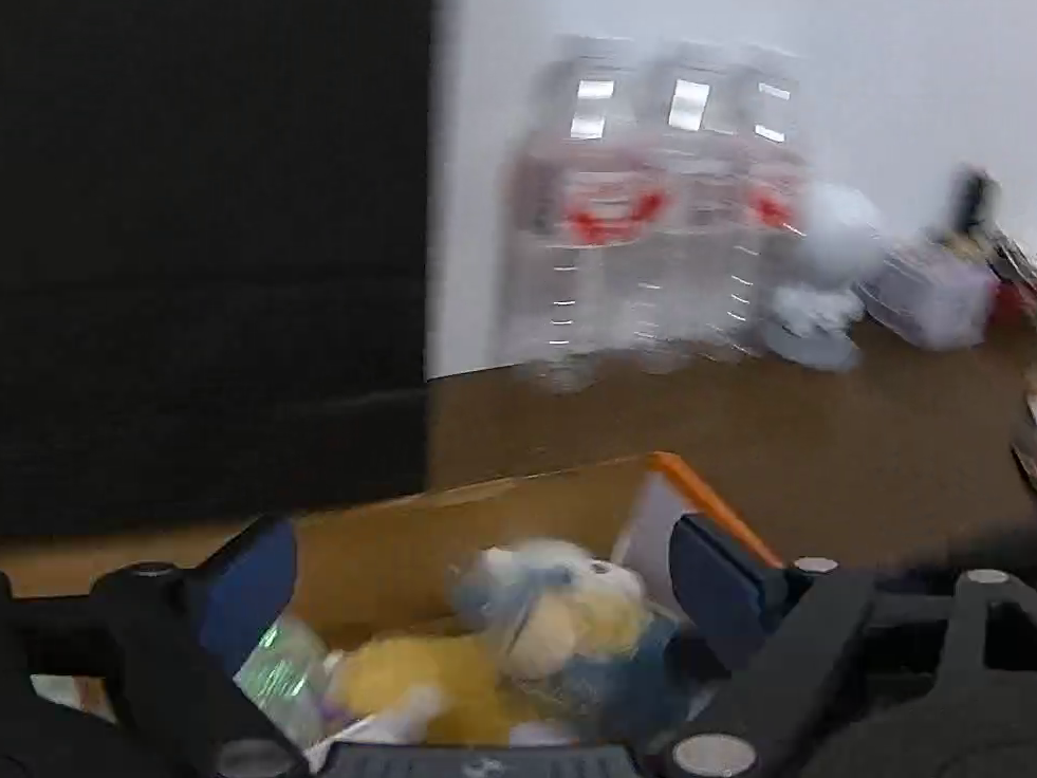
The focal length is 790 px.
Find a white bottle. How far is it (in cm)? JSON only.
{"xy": [586, 191], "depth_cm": 44.8}
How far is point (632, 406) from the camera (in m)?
0.499
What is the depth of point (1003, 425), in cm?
48.3
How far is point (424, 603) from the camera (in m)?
0.320
